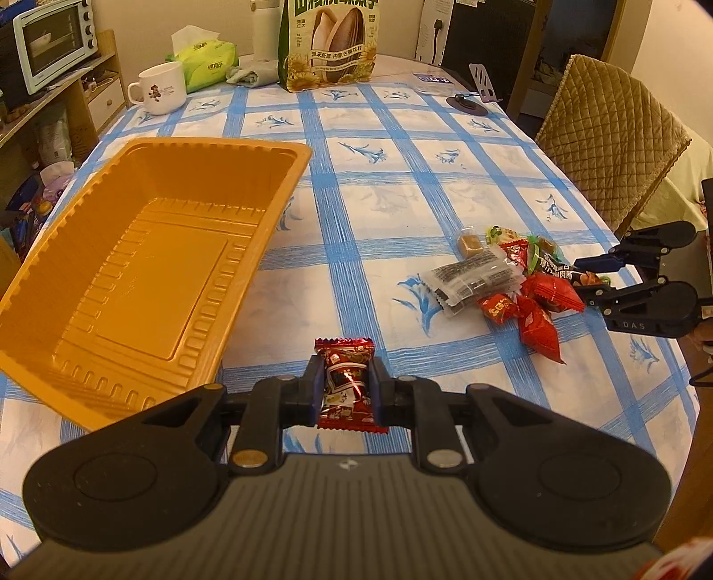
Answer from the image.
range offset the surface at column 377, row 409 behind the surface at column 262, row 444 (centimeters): 3.5
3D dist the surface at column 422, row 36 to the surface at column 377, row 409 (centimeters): 132.4
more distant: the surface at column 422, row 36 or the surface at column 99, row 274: surface at column 422, row 36
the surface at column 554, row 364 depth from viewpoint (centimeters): 23.6
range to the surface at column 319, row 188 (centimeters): 34.7
